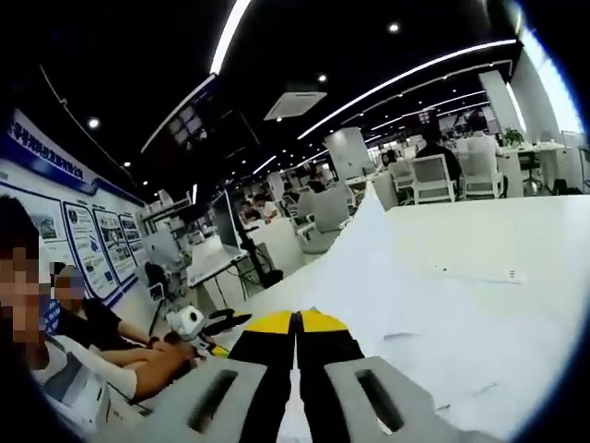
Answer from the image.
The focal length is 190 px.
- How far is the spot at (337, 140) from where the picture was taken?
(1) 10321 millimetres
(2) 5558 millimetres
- (2)
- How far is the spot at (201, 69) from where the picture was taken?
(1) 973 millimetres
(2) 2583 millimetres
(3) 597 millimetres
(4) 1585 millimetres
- (4)
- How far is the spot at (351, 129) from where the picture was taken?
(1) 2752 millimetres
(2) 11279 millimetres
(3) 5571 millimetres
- (3)
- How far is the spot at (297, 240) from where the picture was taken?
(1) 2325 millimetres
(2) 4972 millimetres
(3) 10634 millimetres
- (1)
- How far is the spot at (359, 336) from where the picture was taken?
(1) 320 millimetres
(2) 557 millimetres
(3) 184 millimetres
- (1)
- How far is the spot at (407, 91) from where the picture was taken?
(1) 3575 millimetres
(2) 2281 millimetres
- (1)
